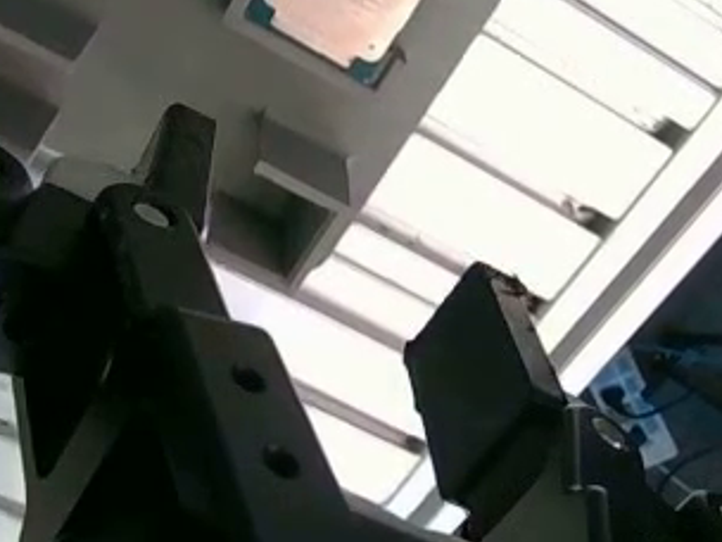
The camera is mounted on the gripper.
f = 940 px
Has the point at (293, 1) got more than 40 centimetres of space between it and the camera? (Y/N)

N

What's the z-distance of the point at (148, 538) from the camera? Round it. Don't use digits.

seven centimetres

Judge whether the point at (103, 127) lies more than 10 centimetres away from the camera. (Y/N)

Y

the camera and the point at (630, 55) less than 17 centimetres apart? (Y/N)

N

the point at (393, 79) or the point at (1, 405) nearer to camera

the point at (393, 79)

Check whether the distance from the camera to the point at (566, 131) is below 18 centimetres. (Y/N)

N

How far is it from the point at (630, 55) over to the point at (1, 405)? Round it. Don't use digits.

twenty-seven centimetres

